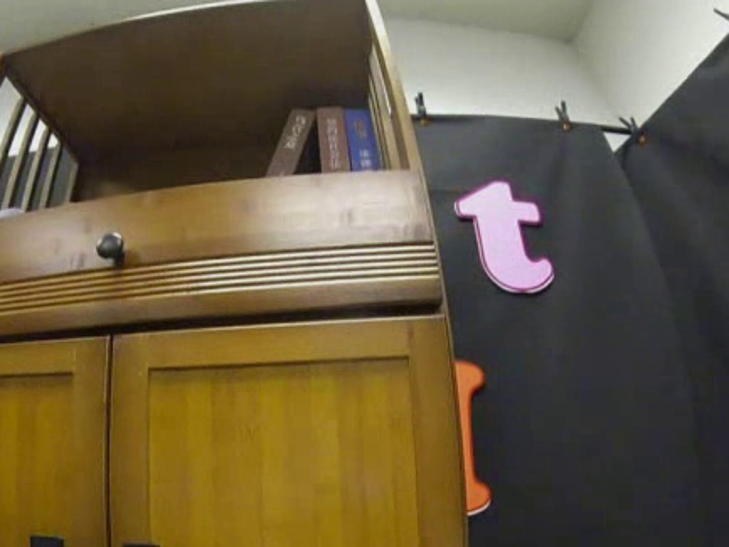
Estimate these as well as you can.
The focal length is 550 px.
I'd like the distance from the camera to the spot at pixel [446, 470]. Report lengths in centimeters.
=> Estimated at 36.9 cm.
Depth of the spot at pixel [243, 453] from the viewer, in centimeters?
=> About 37.3 cm from the camera.
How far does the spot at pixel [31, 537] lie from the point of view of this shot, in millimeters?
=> I'd estimate 297 mm.
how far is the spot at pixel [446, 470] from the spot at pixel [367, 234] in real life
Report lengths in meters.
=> Approximately 0.230 m.
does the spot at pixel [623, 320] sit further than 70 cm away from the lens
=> Yes.
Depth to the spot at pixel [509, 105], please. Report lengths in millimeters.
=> It's 1908 mm away.
